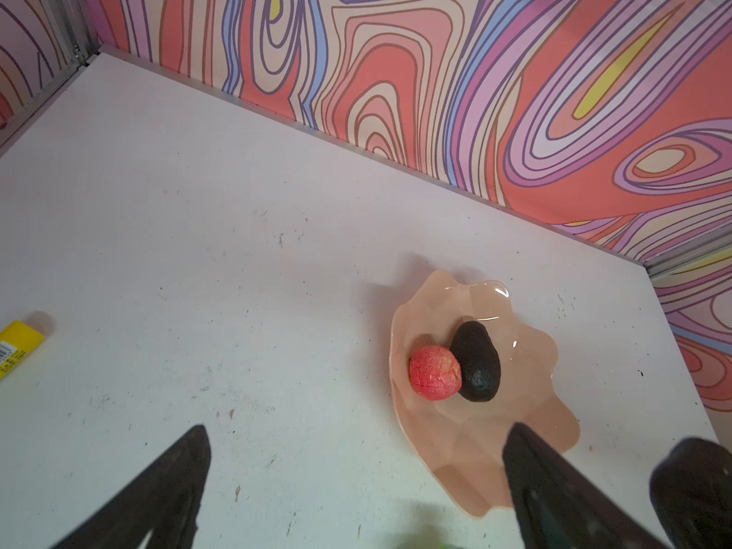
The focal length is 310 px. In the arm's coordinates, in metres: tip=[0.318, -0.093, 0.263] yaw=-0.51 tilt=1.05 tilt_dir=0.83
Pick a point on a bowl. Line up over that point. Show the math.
Bowl: pixel (454, 429)
Spot straight below the gripper: (258, 461)
Gap right in the picture ≈ 0.222 m
Gap up in the picture ≈ 0.029 m
Picture right, in the arm's axes = (cos(yaw), sin(yaw)) = (cos(-0.51), sin(-0.51)) = (0.873, -0.488)
Picture up, in the arm's axes = (-sin(yaw), cos(yaw)) = (0.488, 0.873)
Move = gap right × picture right + gap up × picture up = 0.222 × (0.873, -0.488) + 0.029 × (0.488, 0.873) = (0.208, -0.083) m
New position = tip + move = (0.318, -0.093) + (0.208, -0.083) = (0.526, -0.176) m
Length of the move = √(0.208² + (-0.083)²) = 0.224 m
Already lined up (within 0.02 m)? 0.224 ≥ 0.02, so no
